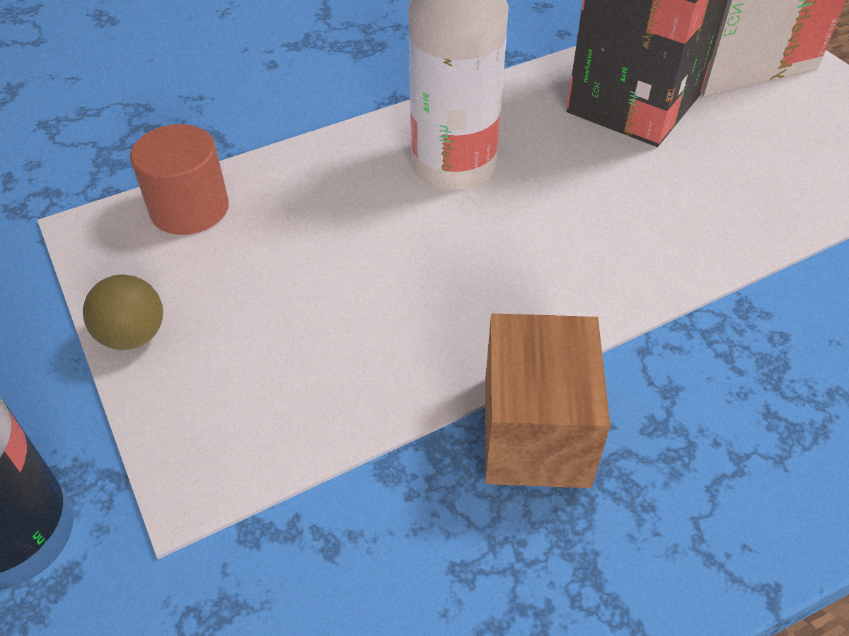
### Estimate the camera's range to the block @ (545, 401). (Unit: millimetres) A rough figure will do. Number only.
364

### Camera distance of the cylinder @ (180, 179)? (Unit: millimetres) A rough figure will do. Number only.
475

### Say the depth of the ball @ (122, 311). (Unit: millimetres) A rough figure will do. Number only.
422

### Let me know the depth of the point at (146, 143). (Unit: millimetres) A rough figure will do. Number only.
490

### Ranking the point at (555, 352) and the point at (598, 8) by distance from the camera, which comes out farther?
point at (598, 8)

### Measure how far the cylinder @ (180, 179) and the ball @ (122, 311) are from each other. (Unit: millimetres) A rough figure will do. Number only.
93

